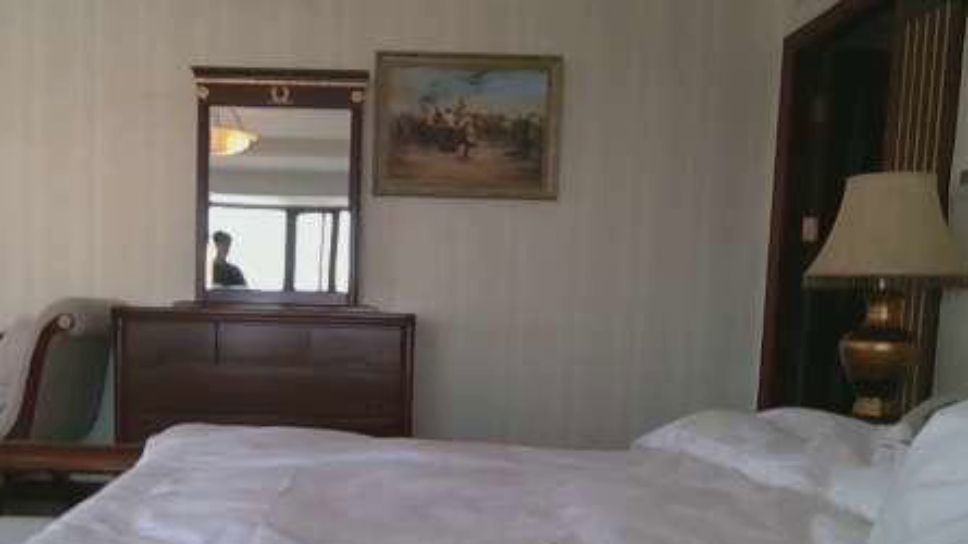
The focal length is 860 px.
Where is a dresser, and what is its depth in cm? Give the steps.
Position in the image: (255, 366)
Endpoints: (116, 375), (412, 367)
Span in pixels = sqrt((412 - 116)^2 + (375 - 367)^2) = 296 px
Real span: about 111.4 cm
Depth = focal length * real span / span in pixels = 860 * 111.4 / 296 = 323.7 cm
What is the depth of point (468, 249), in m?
3.671
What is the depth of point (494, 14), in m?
3.573
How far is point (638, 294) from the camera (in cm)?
369.6
